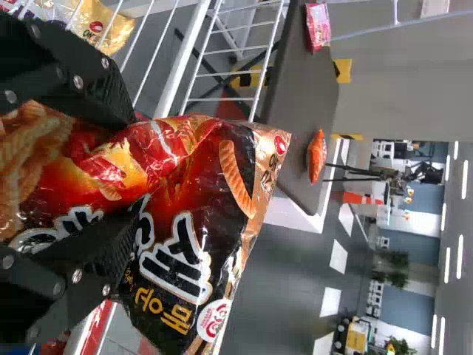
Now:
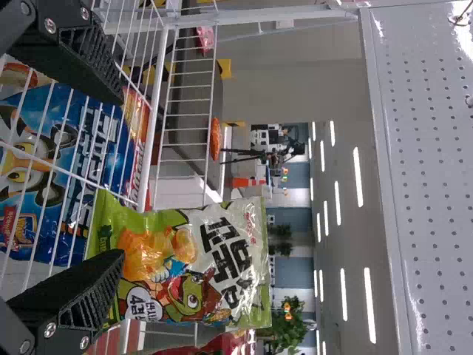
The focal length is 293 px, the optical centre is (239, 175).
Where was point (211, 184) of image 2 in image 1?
[305, 210]
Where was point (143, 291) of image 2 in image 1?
out of view
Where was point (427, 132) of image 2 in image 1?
out of view
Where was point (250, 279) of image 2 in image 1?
out of view
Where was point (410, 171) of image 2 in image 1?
out of view
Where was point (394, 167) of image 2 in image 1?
out of view
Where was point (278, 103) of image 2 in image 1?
[409, 114]
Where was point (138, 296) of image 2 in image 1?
out of view
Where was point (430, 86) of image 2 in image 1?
out of view
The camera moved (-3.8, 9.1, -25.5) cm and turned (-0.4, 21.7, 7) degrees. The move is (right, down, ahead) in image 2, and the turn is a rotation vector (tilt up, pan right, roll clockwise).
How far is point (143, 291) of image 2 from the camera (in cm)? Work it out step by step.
Same point in image 1: out of view, so can't triangulate
Estimated depth ~ 29.8 cm
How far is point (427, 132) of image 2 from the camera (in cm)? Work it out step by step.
Same point in image 1: out of view, so can't triangulate
Estimated depth ~ 39.5 cm
